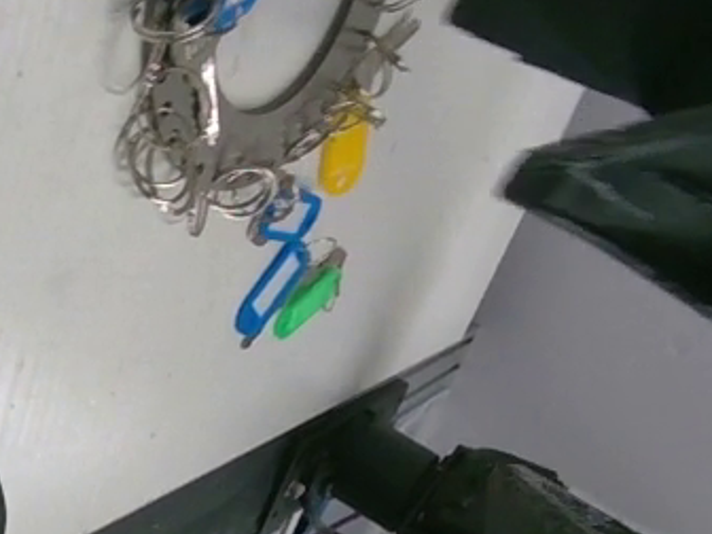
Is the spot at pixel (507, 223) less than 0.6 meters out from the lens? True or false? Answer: false
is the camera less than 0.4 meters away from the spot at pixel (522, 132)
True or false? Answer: false
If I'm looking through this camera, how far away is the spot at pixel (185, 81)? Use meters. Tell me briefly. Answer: Roughly 0.273 meters.
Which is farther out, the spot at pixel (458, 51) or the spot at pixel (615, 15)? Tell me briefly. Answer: It would be the spot at pixel (458, 51).
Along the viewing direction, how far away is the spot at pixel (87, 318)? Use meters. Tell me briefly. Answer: Maybe 0.289 meters.
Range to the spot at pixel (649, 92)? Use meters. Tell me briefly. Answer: Estimated at 0.319 meters.
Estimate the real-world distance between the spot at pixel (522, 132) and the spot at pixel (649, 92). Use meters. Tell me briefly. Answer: Best guess: 0.388 meters.
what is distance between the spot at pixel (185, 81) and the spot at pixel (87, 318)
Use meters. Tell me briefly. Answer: It comes to 0.081 meters.
